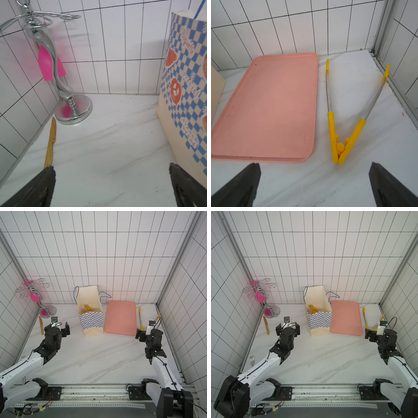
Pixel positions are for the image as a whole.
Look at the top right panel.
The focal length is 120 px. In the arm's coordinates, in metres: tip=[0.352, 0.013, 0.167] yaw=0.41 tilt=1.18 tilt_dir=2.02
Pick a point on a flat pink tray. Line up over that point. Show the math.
Flat pink tray: at (270, 107)
Where the gripper would land: (323, 192)
Gap right in the picture ~ -0.143 m
Gap up in the picture ~ 0.183 m
Picture right, in the arm's axes = (cos(yaw), sin(yaw)) = (cos(0.41), sin(0.41)) = (0.917, 0.399)
Picture up, in the arm's axes = (-sin(yaw), cos(yaw)) = (-0.399, 0.917)
Move = gap right * picture right + gap up * picture up = -0.143 * (0.917, 0.399) + 0.183 * (-0.399, 0.917) = (-0.204, 0.111) m
Target = tip + move = (0.352, 0.013) + (-0.204, 0.111) = (0.148, 0.124) m
Length of the move = sqrt((-0.204)**2 + 0.111**2) = 0.232 m
Lined up to begin with (within 0.02 m)? 0.232 >= 0.02, so no
